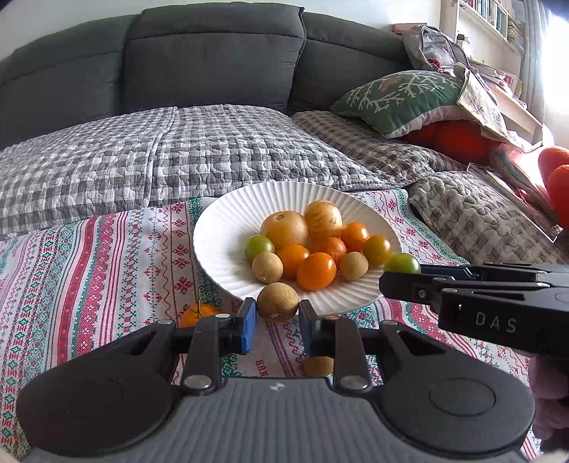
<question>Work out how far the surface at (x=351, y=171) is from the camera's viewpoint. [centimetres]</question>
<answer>About 40.2 centimetres.</answer>
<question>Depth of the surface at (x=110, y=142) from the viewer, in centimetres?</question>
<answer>About 37.4 centimetres.</answer>
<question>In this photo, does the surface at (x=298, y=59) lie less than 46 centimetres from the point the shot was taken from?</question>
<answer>No.</answer>
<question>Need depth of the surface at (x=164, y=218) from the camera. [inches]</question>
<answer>About 12.5 inches.</answer>
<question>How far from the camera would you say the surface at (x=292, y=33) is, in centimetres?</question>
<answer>About 66.9 centimetres.</answer>
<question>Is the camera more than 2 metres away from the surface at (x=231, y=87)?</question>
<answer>No.</answer>
